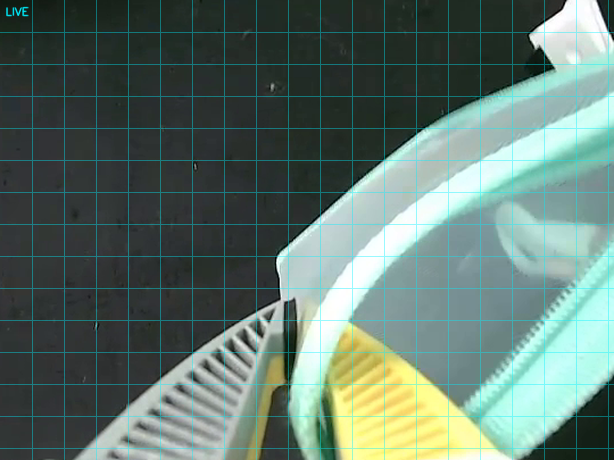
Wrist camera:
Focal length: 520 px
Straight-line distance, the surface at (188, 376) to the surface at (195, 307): 18.0 centimeters.
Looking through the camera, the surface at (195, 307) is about 27.2 centimeters away.
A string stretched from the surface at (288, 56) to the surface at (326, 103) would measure 3.6 centimeters.
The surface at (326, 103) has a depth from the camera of 28.4 centimeters.
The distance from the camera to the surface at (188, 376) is 9.7 centimeters.
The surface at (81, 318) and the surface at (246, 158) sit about 12.2 centimeters from each other.
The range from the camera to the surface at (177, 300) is 27.4 centimeters.
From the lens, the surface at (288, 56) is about 29.1 centimeters away.
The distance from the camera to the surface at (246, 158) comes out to 28.3 centimeters.
